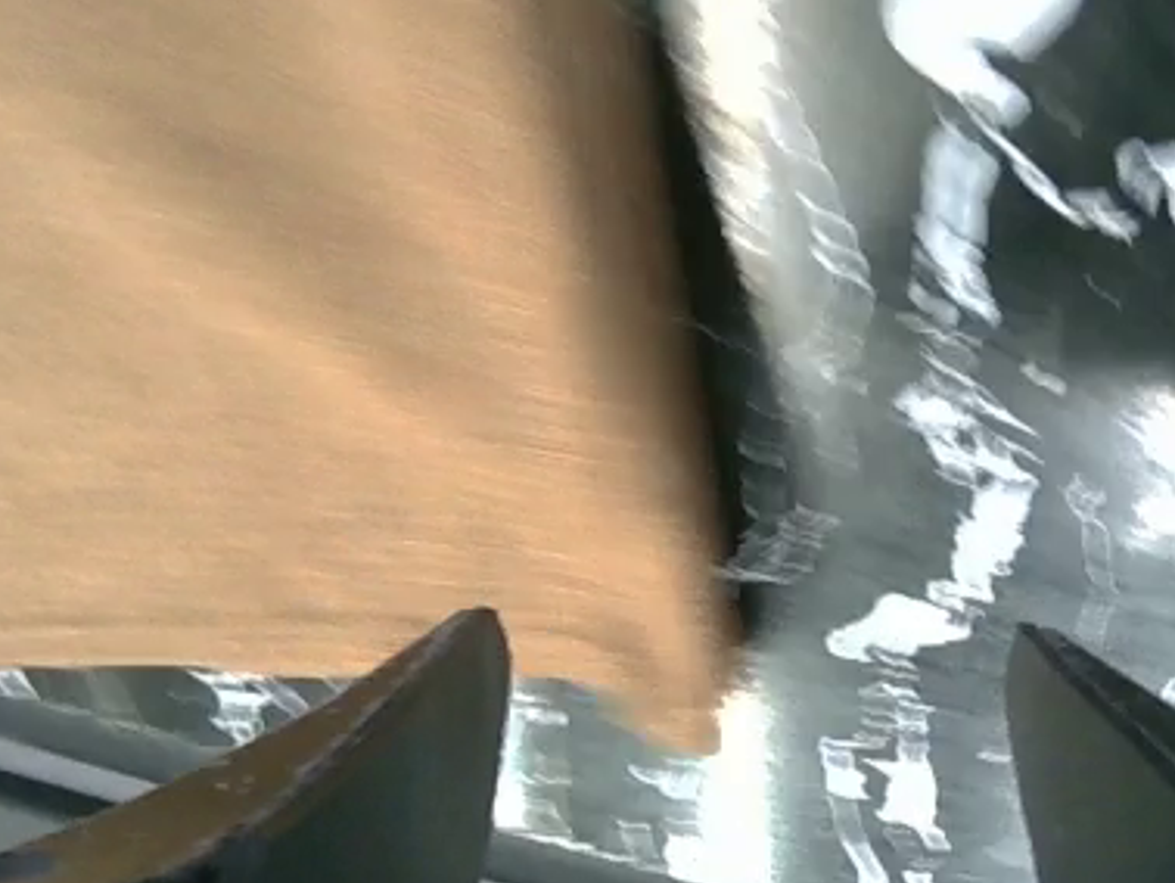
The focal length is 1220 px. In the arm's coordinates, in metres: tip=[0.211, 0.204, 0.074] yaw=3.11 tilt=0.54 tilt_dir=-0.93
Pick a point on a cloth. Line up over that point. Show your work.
Cloth: pixel (219, 306)
Spot straight below the gripper: (883, 454)
Offset right in the image ≈ -0.127 m
Offset up in the image ≈ 0.015 m
Image right, in the arm's axes = (cos(yaw), sin(yaw)) = (cos(3.11), sin(3.11)) = (-1.000, 0.032)
Image up, in the arm's axes = (-sin(yaw), cos(yaw)) = (-0.032, -1.000)
Move = offset right · image right + offset up · image up = -0.127 · (-1.000, 0.032) + 0.015 · (-0.032, -1.000) = (0.127, -0.019) m
Target = tip + move = (0.211, 0.204) + (0.127, -0.019) = (0.338, 0.185) m
Distance to move = √(0.127² + (-0.019)²) = 0.128 m
Lined up before the move (within 0.02 m)? 0.128 ≥ 0.02, so no
